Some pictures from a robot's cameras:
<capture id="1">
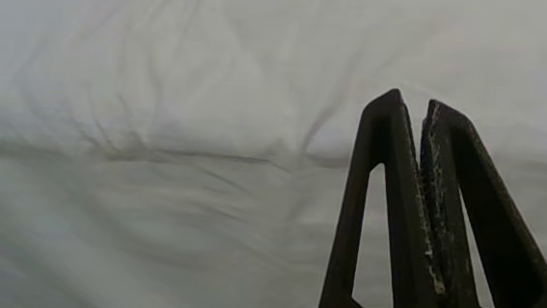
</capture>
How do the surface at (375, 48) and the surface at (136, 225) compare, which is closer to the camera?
The surface at (375, 48)
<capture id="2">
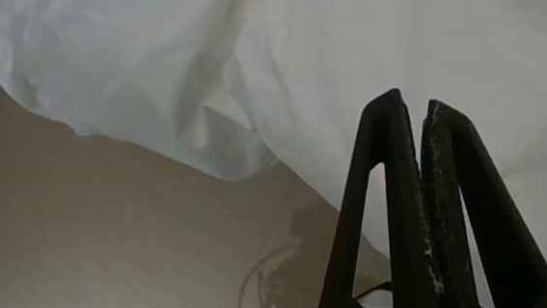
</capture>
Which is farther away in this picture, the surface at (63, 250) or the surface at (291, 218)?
The surface at (63, 250)
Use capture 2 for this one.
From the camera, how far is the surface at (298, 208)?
~122.3 cm
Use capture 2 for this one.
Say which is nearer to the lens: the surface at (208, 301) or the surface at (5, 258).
The surface at (208, 301)
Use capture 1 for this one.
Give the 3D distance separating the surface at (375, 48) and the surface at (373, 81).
~1.8 cm
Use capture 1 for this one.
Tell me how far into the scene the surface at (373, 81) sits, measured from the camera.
~30.6 cm
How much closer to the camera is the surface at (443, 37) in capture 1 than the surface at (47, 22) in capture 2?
39.6 cm
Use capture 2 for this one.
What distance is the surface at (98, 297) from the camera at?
~161.0 cm
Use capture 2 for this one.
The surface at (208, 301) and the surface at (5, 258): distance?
~81.1 cm
